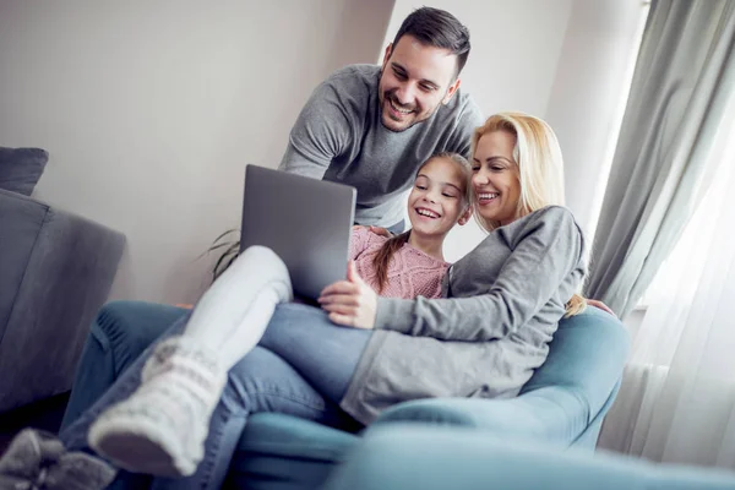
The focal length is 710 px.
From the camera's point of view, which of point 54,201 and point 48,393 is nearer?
point 48,393

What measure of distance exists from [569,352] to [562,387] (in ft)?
0.37

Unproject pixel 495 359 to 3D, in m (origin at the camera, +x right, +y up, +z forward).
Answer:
(0.23, -0.20, 1.26)

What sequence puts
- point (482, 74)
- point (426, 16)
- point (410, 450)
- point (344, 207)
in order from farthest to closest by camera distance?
point (482, 74) > point (426, 16) > point (344, 207) > point (410, 450)

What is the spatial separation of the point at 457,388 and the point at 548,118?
201 centimetres

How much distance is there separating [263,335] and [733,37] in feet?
6.28

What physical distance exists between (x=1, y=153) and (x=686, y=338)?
95.2 inches

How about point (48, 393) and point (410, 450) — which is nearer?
point (410, 450)

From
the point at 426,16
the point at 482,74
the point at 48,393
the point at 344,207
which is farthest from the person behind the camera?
the point at 482,74

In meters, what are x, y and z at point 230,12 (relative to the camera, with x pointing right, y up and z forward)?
(-0.60, 1.02, 3.12)

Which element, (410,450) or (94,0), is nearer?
(410,450)

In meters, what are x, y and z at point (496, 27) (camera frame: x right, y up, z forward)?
(0.53, 0.89, 2.89)

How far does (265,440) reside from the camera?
107 centimetres

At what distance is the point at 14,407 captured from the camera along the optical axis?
220 centimetres

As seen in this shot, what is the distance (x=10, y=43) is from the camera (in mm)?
3080

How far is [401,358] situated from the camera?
1170 millimetres

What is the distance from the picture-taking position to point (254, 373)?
43.8 inches

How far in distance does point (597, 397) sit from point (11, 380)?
1719 millimetres

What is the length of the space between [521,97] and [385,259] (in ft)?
4.86

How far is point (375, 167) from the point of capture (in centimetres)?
206

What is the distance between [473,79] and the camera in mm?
2848

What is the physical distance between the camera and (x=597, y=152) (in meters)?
2.83

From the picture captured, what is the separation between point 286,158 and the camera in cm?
196
